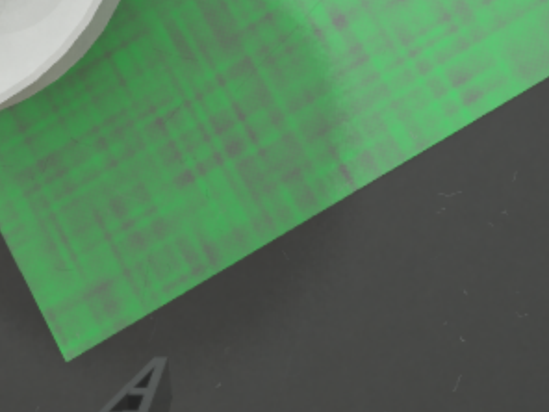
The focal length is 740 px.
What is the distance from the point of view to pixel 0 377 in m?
0.336

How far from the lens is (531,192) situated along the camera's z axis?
0.296 meters

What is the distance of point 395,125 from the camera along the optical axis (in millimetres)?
305

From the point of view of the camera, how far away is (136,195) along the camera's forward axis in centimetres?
32.5

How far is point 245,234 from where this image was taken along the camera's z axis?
12.46 inches

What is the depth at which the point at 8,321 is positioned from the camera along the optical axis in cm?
33.5

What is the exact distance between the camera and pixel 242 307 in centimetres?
31.7

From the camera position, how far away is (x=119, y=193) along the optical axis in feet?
1.072
